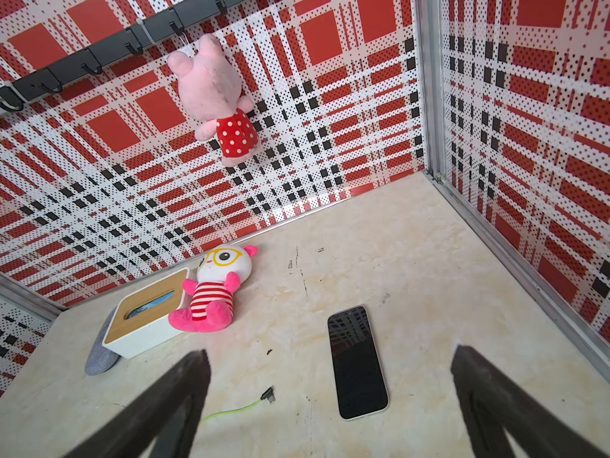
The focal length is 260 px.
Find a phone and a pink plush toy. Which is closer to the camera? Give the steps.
Phone: pixel (359, 374), depth: about 37.6 cm
Pink plush toy: pixel (209, 86), depth: about 44.1 cm
Compare the depths: 37.6 < 44.1
Closer to the camera: phone
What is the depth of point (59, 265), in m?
0.719
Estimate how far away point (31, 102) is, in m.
0.494
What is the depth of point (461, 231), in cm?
50.2
